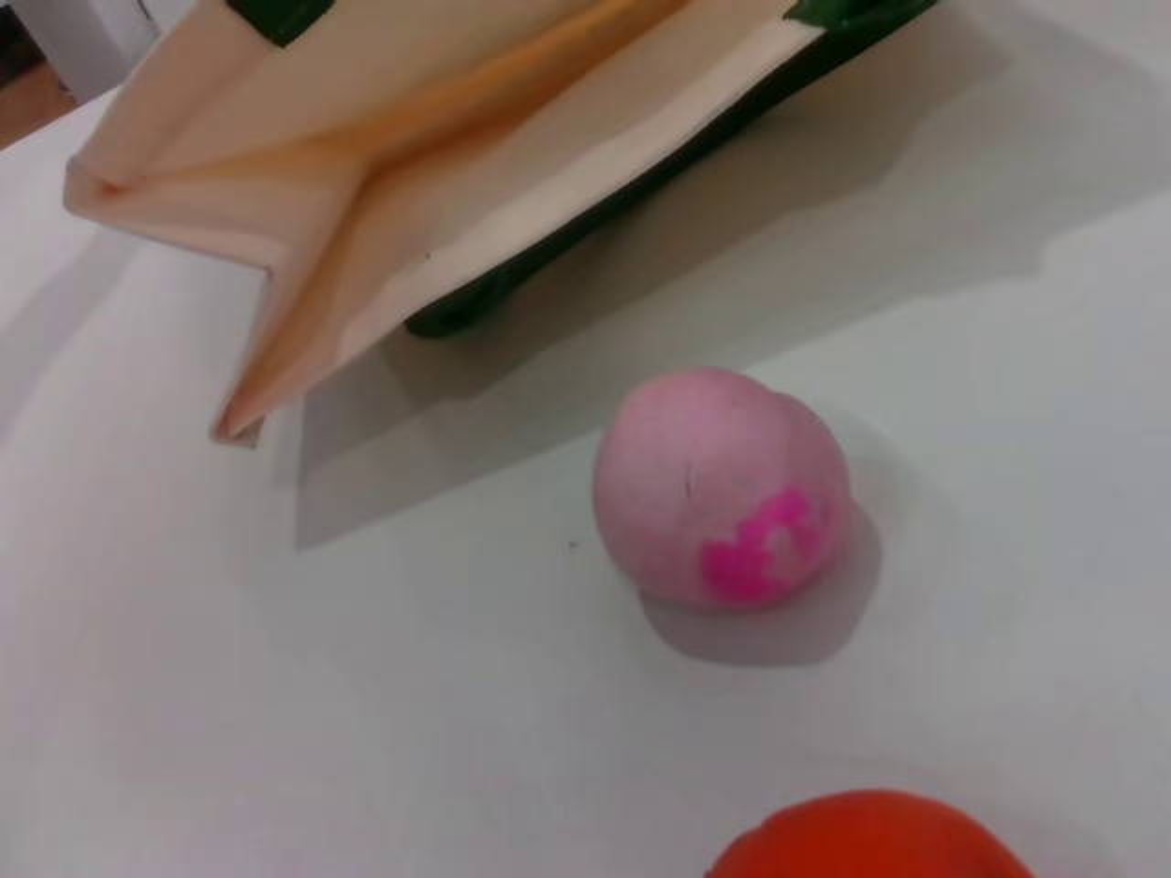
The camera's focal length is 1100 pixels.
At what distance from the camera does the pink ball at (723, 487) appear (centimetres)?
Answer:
26.1
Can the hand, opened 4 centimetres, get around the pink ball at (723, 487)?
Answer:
No
